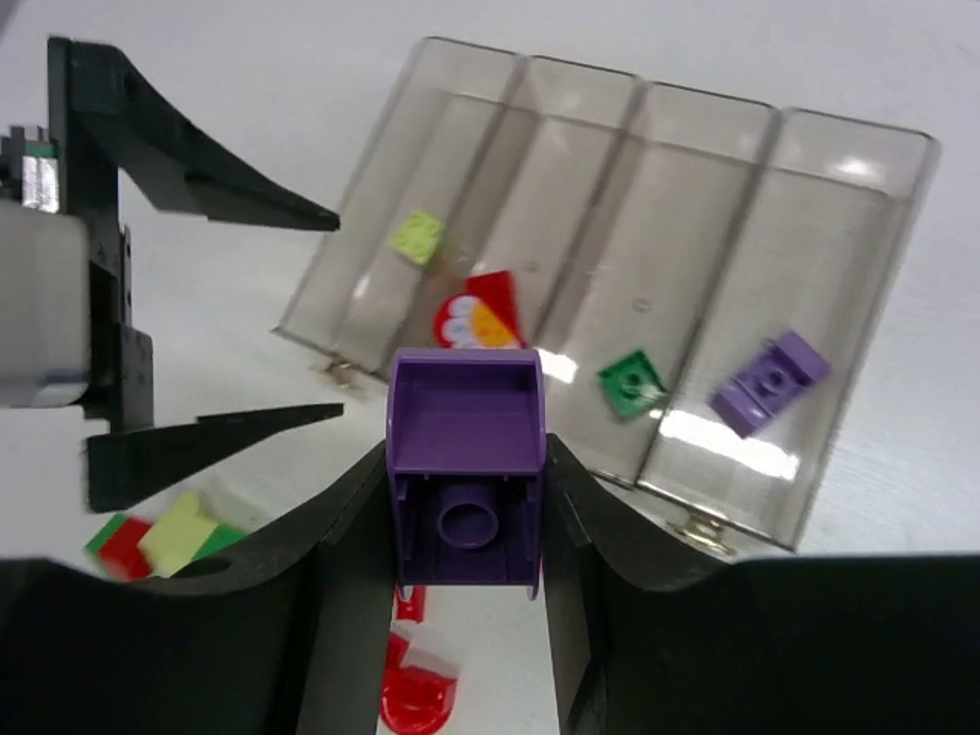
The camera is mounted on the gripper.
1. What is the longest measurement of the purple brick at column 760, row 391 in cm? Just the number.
6.3
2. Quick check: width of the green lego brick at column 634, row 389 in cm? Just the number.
3.3
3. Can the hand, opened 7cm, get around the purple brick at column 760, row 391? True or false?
true
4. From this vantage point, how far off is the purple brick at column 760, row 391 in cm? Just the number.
34.0
